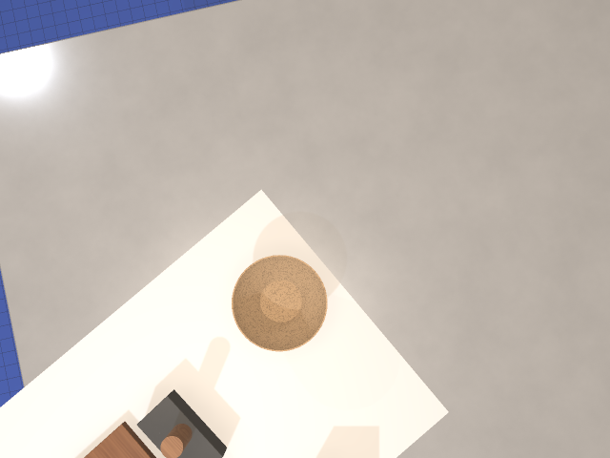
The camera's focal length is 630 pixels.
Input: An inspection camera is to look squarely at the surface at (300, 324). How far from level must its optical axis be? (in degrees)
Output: 39°
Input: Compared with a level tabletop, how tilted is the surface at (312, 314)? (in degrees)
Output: 53°
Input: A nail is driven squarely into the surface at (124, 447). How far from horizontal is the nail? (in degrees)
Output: 90°
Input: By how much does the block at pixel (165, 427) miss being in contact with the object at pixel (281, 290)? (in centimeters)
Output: 10.9 cm
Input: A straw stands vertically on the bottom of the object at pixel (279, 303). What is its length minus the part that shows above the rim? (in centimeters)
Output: 4.0 cm
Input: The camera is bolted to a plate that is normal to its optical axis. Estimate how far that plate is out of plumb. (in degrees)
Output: 86°
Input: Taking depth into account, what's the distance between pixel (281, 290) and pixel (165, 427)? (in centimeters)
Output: 20.0 cm
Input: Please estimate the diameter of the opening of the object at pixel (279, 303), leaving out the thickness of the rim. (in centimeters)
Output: 10.4 cm
